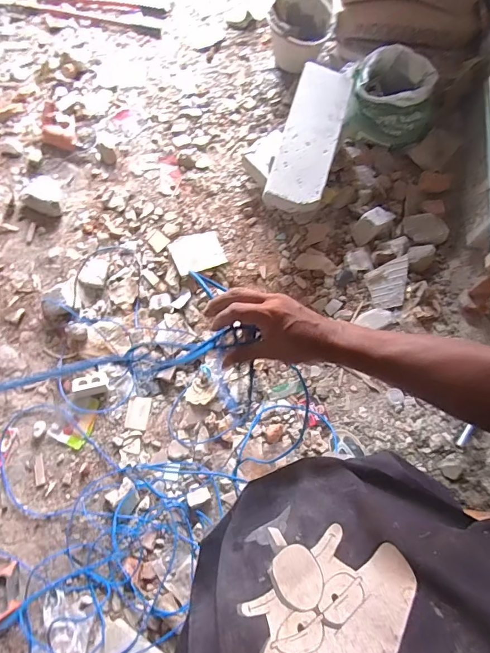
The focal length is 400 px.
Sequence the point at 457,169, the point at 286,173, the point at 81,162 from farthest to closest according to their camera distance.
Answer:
the point at 81,162 > the point at 457,169 > the point at 286,173

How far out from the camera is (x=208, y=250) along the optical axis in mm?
1530

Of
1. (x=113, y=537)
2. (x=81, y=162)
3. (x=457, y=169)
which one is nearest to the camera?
(x=113, y=537)

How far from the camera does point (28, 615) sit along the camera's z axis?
1120 millimetres

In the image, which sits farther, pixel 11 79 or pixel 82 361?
pixel 11 79

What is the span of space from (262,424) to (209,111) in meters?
1.313

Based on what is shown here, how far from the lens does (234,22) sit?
179.7cm

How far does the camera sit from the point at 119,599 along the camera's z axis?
1.157m

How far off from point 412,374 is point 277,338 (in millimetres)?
148

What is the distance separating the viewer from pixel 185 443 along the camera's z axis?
1348 millimetres

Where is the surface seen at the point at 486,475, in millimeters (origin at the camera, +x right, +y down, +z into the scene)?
(745, 460, 1229)

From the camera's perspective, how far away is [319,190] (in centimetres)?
136.7

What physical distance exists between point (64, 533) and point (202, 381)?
0.630 metres

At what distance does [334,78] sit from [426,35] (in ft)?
1.482

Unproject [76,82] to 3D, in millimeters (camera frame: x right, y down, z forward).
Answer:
(-729, -1052, 1722)

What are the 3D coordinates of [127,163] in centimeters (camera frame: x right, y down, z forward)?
(-48.8, -67.6, 165.7)

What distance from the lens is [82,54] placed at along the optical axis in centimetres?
175.2

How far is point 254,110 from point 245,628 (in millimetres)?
1789

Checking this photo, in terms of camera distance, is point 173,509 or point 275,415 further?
point 275,415

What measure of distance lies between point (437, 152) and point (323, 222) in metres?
0.503

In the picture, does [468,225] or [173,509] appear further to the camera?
[468,225]

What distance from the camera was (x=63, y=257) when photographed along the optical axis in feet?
5.061

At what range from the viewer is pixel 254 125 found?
167.2 centimetres
